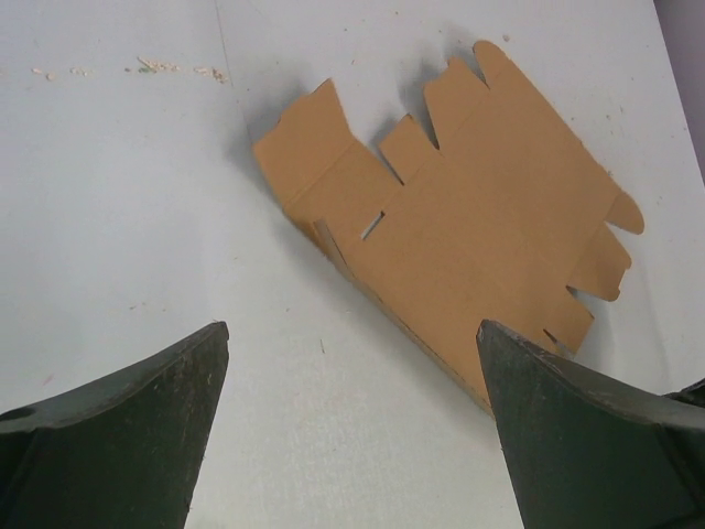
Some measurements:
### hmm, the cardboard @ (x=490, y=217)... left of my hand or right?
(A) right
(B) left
A

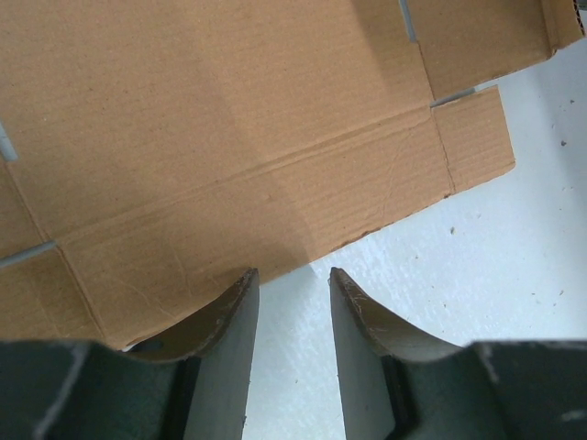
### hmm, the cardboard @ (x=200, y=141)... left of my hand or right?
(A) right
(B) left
B

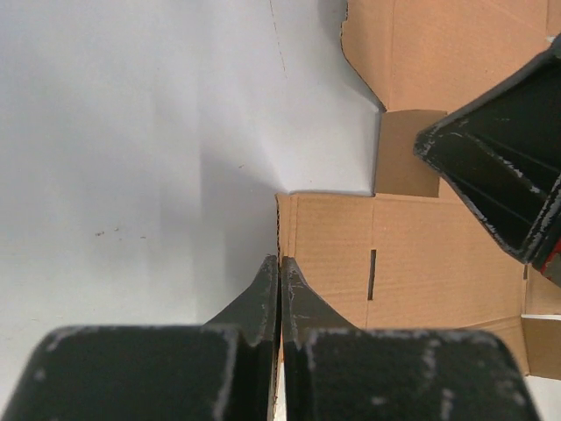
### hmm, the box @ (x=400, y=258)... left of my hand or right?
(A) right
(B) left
A

